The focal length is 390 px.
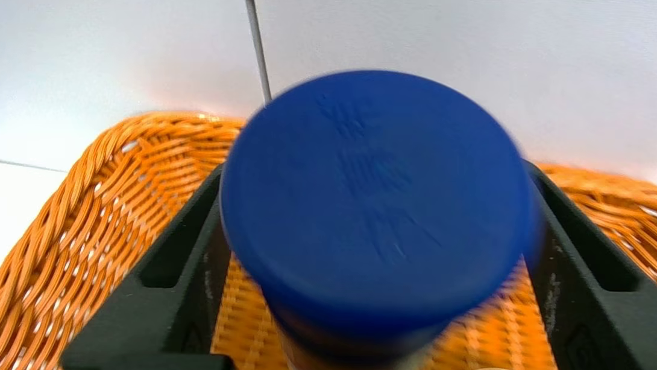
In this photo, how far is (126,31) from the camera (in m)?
0.189

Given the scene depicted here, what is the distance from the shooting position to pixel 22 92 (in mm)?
243

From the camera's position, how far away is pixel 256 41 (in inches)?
7.04

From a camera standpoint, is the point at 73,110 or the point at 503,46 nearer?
the point at 503,46

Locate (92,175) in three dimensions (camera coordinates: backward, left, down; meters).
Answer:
(-0.190, 0.113, -0.004)

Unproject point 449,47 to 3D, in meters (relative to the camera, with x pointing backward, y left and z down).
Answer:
(-0.162, -0.050, -0.057)

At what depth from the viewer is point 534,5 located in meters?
0.143

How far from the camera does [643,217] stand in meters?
0.182

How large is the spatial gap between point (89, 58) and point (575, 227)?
9.12 inches

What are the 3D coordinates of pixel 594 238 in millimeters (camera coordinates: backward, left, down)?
(-93, -65, 13)

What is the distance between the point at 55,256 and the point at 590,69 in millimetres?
241

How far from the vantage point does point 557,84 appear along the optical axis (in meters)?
0.166

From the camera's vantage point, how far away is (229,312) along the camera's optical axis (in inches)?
8.99

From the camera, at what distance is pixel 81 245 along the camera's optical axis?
0.604 feet

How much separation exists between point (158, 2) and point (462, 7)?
0.128 meters

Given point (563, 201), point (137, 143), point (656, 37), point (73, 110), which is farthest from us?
point (73, 110)

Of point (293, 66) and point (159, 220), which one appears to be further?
point (159, 220)

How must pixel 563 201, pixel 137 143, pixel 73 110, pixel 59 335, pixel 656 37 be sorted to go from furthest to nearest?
1. pixel 73 110
2. pixel 137 143
3. pixel 59 335
4. pixel 656 37
5. pixel 563 201

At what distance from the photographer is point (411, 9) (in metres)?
0.153

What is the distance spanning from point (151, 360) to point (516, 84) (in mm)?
169

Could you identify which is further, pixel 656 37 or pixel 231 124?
pixel 231 124

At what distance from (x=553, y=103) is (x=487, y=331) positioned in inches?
4.94

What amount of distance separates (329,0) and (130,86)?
12.8cm
